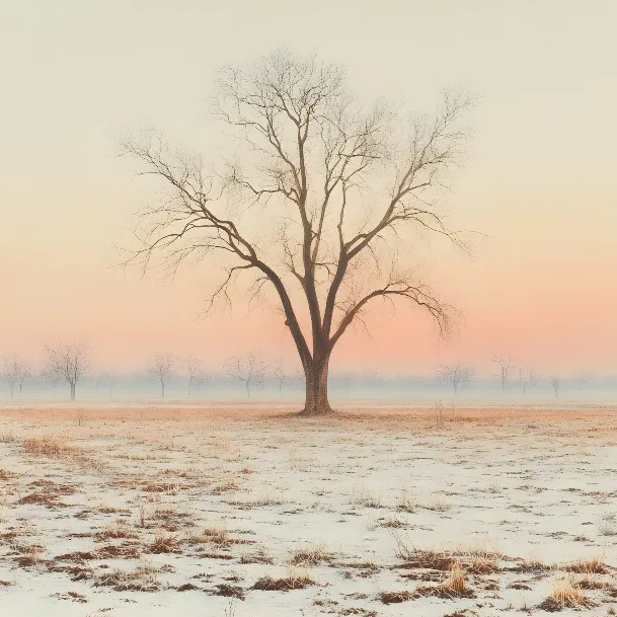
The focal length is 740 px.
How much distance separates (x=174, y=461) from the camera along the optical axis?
660 inches

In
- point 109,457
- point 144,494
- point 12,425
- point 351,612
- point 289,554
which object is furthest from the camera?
point 12,425

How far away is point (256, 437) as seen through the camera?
935 inches

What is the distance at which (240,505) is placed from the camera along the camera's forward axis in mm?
11183

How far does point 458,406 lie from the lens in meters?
67.2

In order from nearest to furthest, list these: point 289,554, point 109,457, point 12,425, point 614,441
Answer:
1. point 289,554
2. point 109,457
3. point 614,441
4. point 12,425

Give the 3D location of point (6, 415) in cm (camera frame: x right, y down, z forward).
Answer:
(-1691, 602, 4164)

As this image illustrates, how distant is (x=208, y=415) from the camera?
128 ft

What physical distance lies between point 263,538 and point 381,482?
16.8ft

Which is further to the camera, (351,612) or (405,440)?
(405,440)

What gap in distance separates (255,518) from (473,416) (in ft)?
91.9

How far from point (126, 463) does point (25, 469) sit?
7.20ft

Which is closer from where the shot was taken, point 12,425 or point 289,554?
point 289,554

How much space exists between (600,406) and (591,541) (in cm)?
6531

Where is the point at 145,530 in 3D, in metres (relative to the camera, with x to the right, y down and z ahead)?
(-2.03, 2.76, 9.25)

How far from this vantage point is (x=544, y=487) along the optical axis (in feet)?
42.9

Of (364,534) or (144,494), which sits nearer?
(364,534)

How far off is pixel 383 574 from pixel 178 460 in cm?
1033

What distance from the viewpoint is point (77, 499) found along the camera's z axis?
11.5 metres

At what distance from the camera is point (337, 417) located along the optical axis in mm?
33717

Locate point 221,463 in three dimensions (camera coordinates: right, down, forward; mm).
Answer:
(-1925, 3427, 16428)

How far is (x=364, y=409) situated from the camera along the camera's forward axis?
51321mm

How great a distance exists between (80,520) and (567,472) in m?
9.75
